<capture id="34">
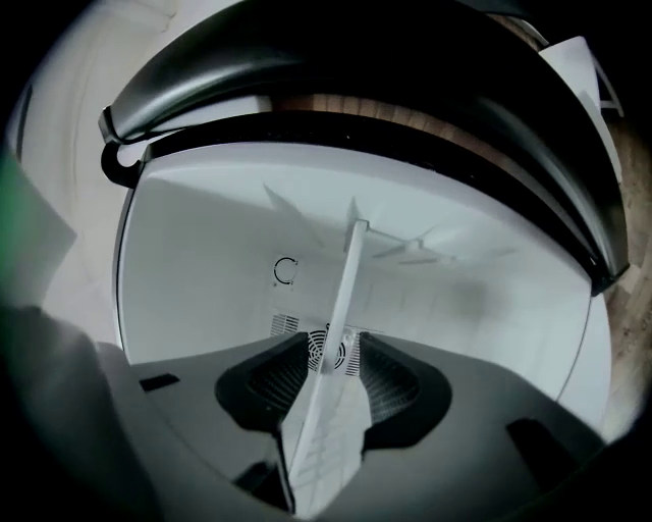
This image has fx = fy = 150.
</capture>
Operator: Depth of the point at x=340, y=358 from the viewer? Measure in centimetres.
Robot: about 23.8 centimetres
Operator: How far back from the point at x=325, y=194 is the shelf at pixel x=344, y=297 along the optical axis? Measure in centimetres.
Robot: about 2.4 centimetres
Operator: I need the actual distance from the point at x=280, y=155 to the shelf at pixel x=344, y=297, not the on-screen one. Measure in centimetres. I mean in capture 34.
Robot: about 7.5 centimetres
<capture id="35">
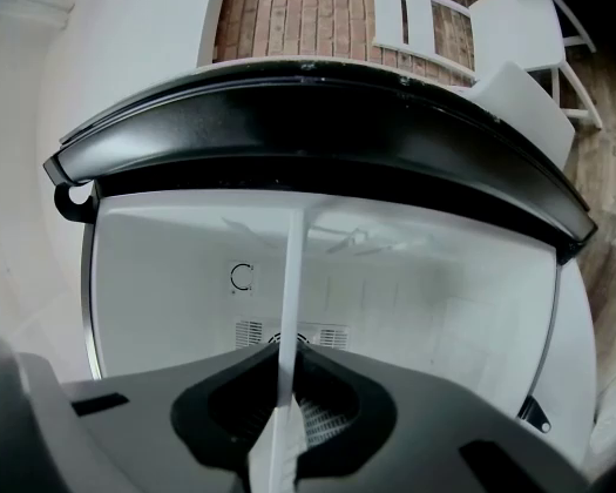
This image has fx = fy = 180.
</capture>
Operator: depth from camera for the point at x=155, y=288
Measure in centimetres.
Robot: about 13.6 centimetres
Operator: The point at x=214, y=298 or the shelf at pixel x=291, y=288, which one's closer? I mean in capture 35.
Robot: the shelf at pixel x=291, y=288
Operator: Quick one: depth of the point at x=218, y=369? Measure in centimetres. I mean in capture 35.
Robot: about 5.9 centimetres
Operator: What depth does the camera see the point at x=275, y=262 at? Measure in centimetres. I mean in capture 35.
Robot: about 28.2 centimetres
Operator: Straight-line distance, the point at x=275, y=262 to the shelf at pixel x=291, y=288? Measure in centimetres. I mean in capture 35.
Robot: about 20.1 centimetres
